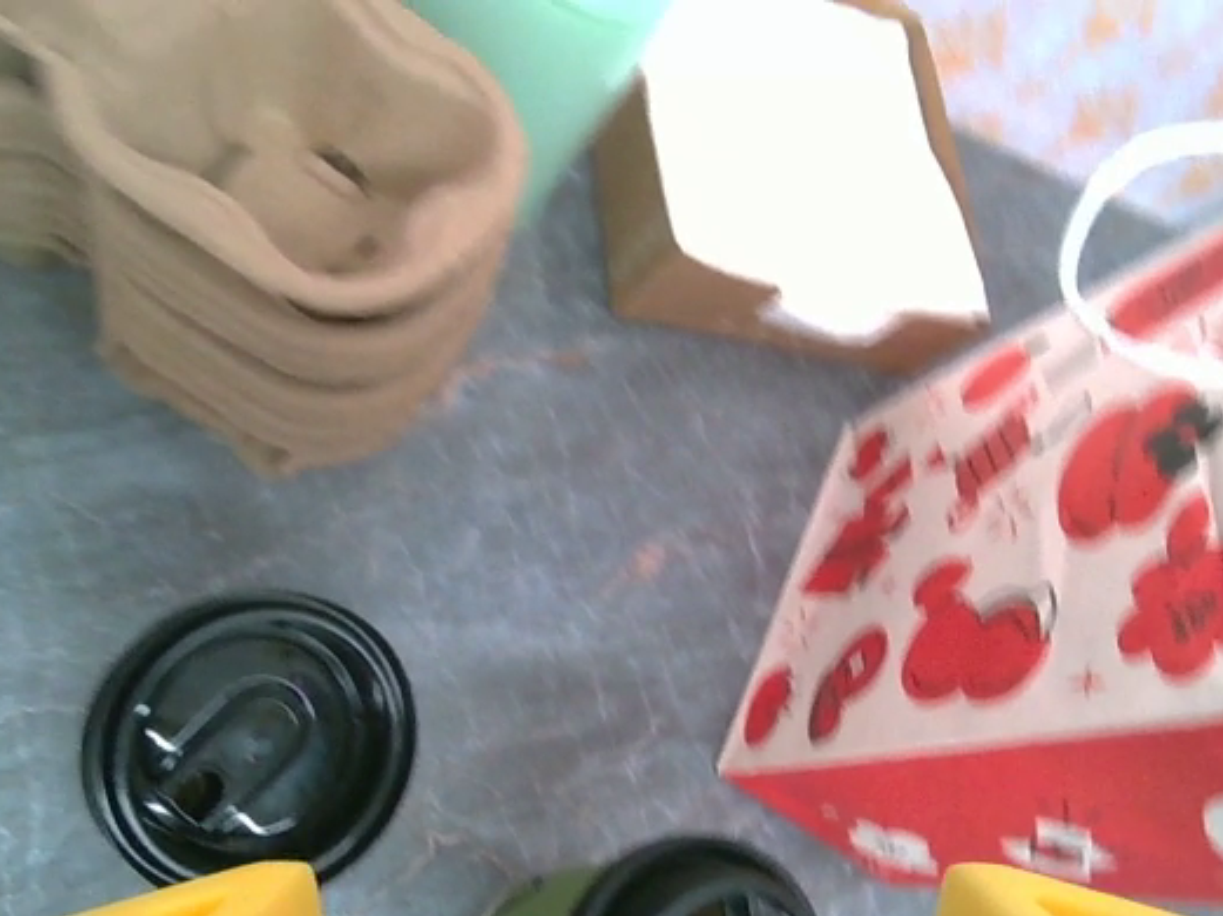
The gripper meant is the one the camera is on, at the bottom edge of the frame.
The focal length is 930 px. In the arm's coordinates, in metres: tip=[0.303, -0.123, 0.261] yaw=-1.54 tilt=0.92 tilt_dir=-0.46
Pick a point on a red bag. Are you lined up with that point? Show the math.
Red bag: pixel (1073, 637)
Going straight down, the gripper lands at: (230, 887)
Gap right in the picture ≈ 0.197 m
Gap up in the picture ≈ 0.069 m
Picture right, in the arm's axes = (cos(yaw), sin(yaw)) = (cos(-1.54), sin(-1.54)) = (0.031, -1.000)
Picture up, in the arm's axes = (-sin(yaw), cos(yaw)) = (1.000, 0.031)
Move = gap right * picture right + gap up * picture up = 0.197 * (0.031, -1.000) + 0.069 * (1.000, 0.031) = (0.075, -0.195) m
Goal = tip + move = (0.303, -0.123) + (0.075, -0.195) = (0.378, -0.318) m
Distance to move = sqrt(0.075^2 + (-0.195)^2) = 0.209 m
Lined up (within 0.02 m)? 0.209 >= 0.02, so no
